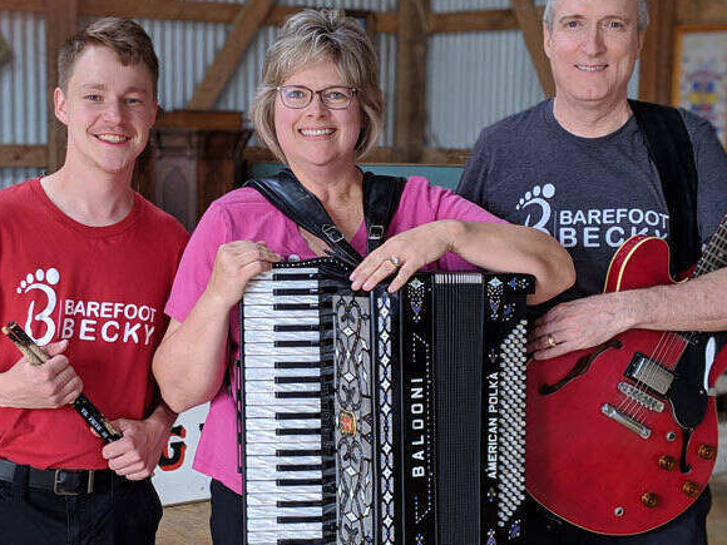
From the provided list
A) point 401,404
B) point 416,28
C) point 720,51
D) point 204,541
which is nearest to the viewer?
point 401,404

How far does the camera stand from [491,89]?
11.1 meters

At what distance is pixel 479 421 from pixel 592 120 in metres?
0.85

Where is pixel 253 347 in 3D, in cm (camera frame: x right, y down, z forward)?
(-21, 15, 198)

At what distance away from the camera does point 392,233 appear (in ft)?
7.23

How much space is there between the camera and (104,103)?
221 cm

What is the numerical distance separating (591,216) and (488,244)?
0.44 meters

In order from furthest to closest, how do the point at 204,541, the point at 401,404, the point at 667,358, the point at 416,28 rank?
the point at 416,28 → the point at 204,541 → the point at 667,358 → the point at 401,404

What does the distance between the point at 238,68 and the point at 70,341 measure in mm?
9227

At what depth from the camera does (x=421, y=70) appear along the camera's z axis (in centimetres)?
1180

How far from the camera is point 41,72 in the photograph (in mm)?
9963

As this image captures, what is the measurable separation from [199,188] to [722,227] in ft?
22.9

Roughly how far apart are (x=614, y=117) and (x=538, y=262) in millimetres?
556

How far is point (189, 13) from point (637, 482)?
30.5 ft

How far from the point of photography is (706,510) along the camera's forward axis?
2445 millimetres

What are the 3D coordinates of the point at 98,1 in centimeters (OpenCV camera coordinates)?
(-268, -273, 1020)

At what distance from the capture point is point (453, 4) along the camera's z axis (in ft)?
37.9

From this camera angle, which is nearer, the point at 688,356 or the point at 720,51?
the point at 688,356

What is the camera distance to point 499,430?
207 centimetres

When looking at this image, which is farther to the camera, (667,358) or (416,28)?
(416,28)

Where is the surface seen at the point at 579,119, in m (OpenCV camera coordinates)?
(0.52, -0.37, 2.47)

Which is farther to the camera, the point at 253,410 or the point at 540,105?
the point at 540,105

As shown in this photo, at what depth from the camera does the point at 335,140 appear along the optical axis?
2142 millimetres
